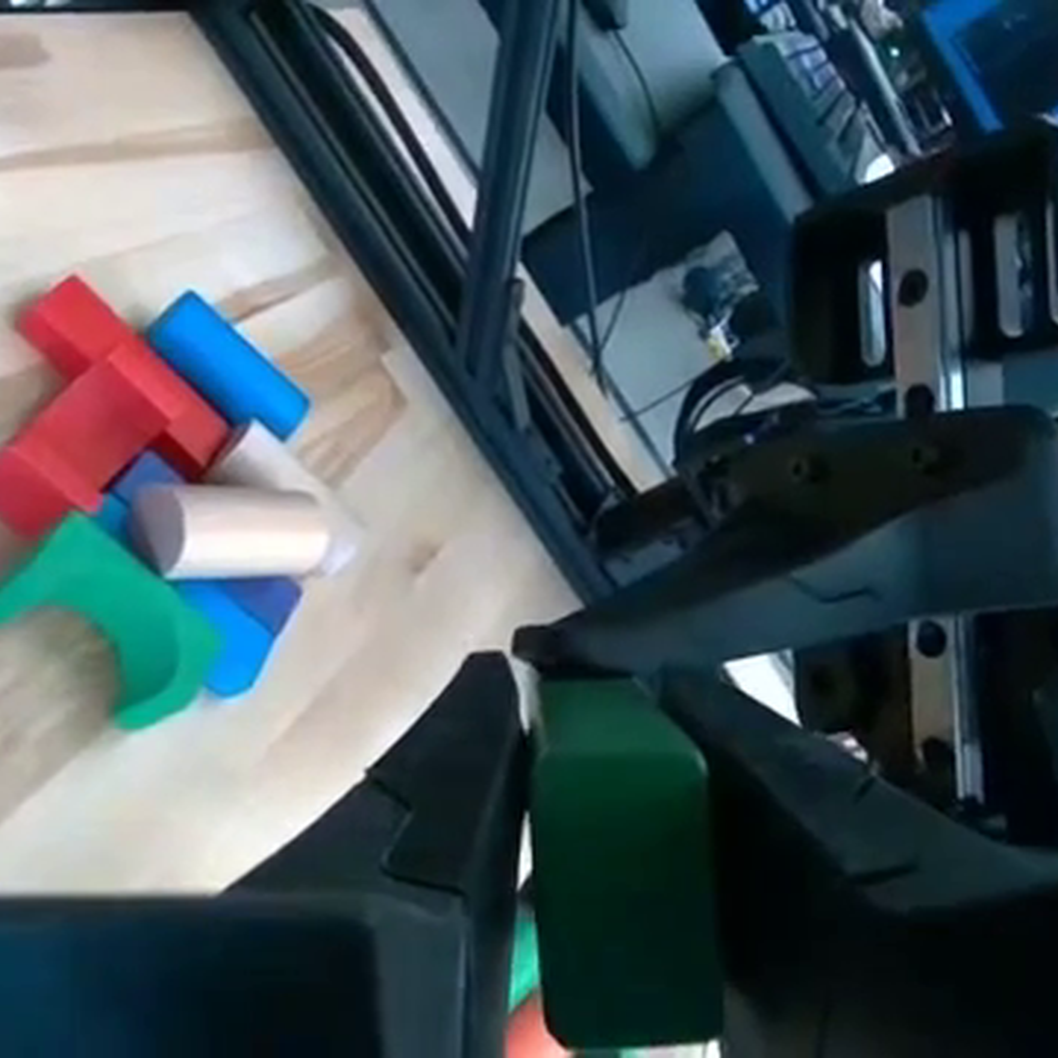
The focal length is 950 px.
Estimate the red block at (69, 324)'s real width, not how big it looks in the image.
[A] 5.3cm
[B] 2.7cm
[B] 2.7cm
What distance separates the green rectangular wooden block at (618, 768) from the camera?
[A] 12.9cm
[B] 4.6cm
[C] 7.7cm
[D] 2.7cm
[C] 7.7cm
